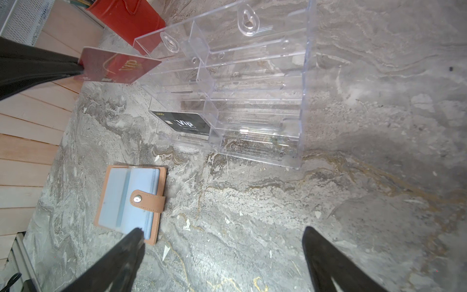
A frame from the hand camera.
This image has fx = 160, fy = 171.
- In a camera coordinate system whose z axis points into the scene, would the red cup located at <126, 17> sit at a lower z than the red card located at <118, 67>?
- no
- With y measured downward from the top of the image, whose center has the higher y number, the red cup located at <126, 17> or the red card located at <118, 67>?
- the red card
- If a fog effect that thickens with distance were added to this image, which of the red cup located at <126, 17> or the red card located at <118, 67> would look more washed out?
- the red cup
